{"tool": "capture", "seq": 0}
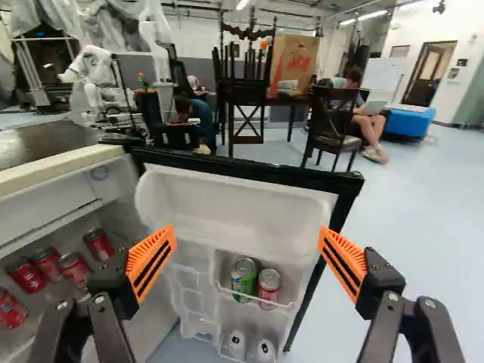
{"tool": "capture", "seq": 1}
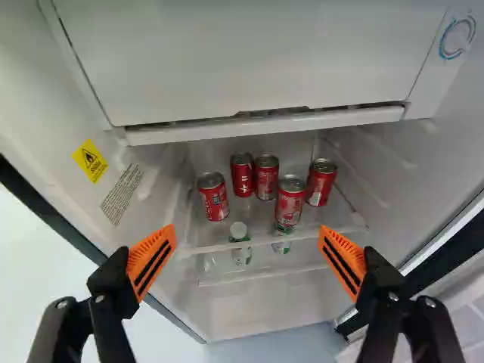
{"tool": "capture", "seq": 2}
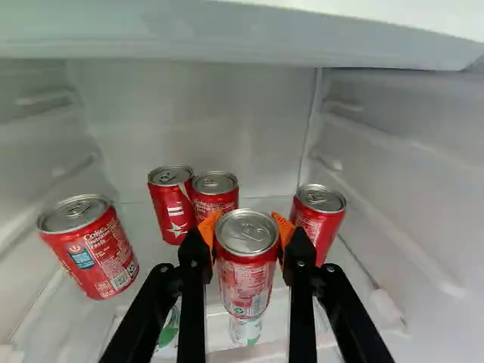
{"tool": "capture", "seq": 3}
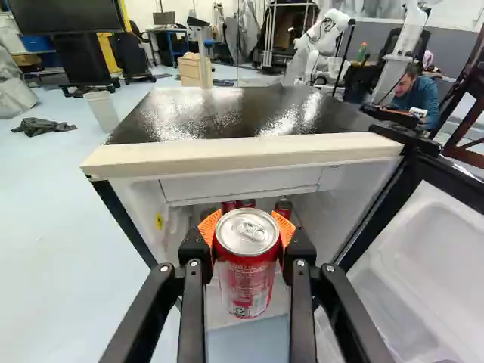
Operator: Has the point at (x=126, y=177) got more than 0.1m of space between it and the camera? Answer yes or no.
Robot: Yes
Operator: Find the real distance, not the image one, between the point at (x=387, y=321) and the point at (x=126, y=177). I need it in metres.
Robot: 0.49
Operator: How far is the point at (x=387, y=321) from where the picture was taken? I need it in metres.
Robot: 0.32
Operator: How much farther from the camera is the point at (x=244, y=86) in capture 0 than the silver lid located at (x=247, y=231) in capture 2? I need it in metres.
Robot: 1.65
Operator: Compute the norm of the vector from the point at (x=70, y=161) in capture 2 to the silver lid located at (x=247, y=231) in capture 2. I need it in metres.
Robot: 0.27
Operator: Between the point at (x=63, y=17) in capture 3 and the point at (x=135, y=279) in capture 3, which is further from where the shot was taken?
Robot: point at (x=63, y=17) in capture 3
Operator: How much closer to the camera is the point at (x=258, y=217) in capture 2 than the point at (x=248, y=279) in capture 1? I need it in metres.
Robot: 0.30
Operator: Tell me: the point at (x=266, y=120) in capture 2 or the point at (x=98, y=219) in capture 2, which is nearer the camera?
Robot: point at (x=98, y=219) in capture 2
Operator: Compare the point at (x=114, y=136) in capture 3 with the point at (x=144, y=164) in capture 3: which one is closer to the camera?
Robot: point at (x=144, y=164) in capture 3
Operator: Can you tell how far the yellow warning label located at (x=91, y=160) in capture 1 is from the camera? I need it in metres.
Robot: 0.16
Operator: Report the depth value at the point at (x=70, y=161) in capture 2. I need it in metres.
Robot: 0.24
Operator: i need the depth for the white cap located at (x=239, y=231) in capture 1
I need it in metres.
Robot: 0.43
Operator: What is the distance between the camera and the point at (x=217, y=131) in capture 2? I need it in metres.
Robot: 0.34
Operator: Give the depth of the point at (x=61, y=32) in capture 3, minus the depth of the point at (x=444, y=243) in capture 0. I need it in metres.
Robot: 1.27
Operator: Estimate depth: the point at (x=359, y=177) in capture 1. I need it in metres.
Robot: 0.38
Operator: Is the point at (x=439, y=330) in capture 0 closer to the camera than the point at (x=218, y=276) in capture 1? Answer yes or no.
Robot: Yes
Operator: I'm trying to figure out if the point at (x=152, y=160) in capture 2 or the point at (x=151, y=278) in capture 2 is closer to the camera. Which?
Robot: point at (x=151, y=278) in capture 2
